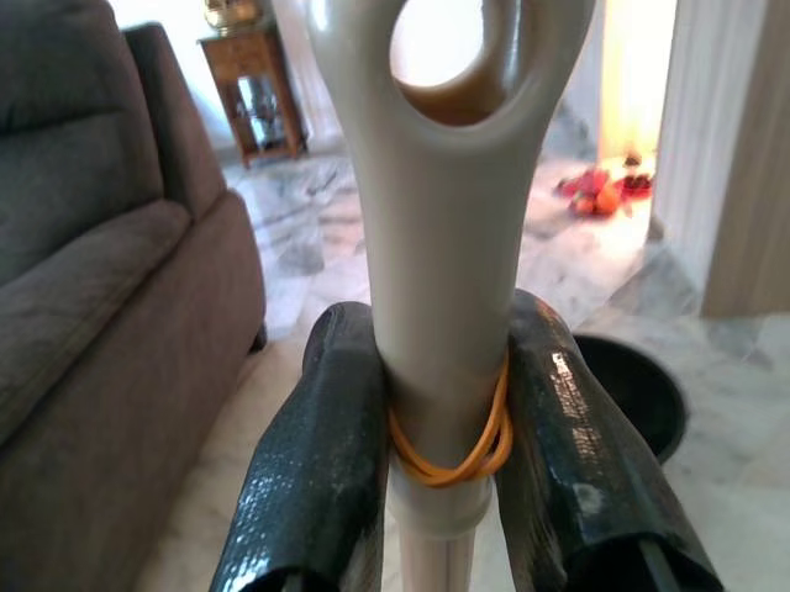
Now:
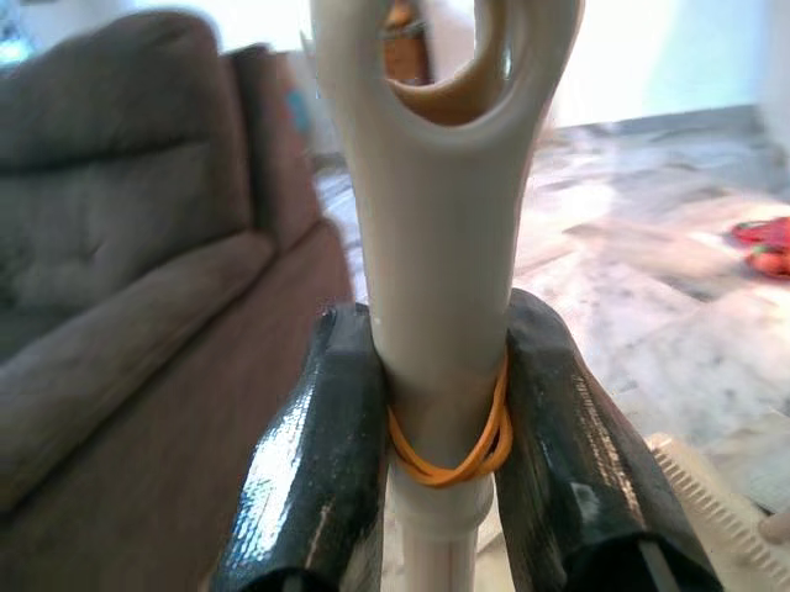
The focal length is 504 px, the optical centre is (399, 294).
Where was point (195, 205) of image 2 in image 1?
[112, 174]
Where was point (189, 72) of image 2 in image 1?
[93, 45]
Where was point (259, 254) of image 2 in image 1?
[180, 220]
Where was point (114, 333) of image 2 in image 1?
[49, 297]
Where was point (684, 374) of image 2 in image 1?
[540, 291]
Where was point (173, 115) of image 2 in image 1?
[80, 87]
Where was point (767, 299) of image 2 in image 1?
[587, 231]
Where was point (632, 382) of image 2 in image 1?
hidden
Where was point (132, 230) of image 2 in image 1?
[43, 203]
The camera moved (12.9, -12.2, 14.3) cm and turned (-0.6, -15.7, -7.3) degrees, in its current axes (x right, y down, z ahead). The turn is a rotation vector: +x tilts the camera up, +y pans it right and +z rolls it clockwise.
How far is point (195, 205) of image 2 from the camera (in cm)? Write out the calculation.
Same point in image 1: (112, 174)
Lens distortion: small
Without the rotation = (112, 174) rotated by (0.6, 15.7, 7.3) degrees = (288, 157)
Parallax in x = 288 - 195 = 93 px
Pixels from centre = 288 - 399 = -111 px
Depth = (focal length * move right - pixels from centre * move ahead) / parallax = (504 * 12.9 - (-111) * 14.3) / 93 = (6501.6 - (-1587.3)) / 93 = 8088.9 / 93 = 87.0 cm
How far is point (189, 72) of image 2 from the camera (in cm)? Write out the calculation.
Same point in image 1: (93, 45)
Lens distortion: small
Without the rotation = (93, 45) rotated by (0.6, 15.7, 7.3) degrees = (287, 40)
Parallax in x = 287 - 189 = 98 px
Pixels from centre = 287 - 399 = -112 px
Depth = (focal length * move right - pixels from centre * move ahead) / parallax = (504 * 12.9 - (-112) * 14.3) / 98 = (6501.6 - (-1601.6)) / 98 = 8103.2 / 98 = 82.7 cm
